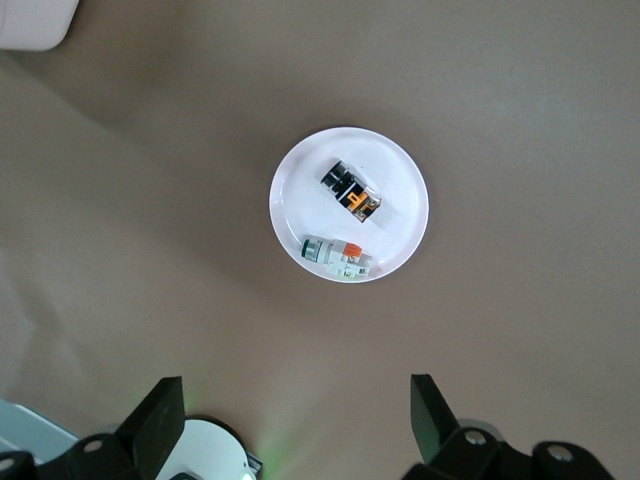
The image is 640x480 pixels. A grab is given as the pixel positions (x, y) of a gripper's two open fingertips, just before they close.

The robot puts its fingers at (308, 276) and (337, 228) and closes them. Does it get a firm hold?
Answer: Yes

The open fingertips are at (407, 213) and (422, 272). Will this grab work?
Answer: No

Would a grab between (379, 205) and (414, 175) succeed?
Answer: No

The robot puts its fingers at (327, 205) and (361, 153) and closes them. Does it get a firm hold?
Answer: Yes

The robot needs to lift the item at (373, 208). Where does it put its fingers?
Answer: [[337, 204], [368, 172]]

